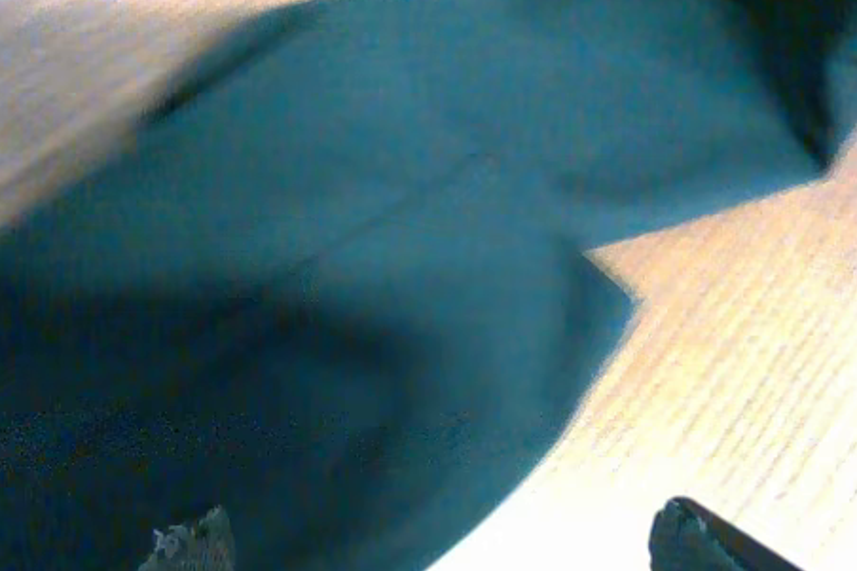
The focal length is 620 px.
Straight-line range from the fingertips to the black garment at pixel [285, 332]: ten centimetres.
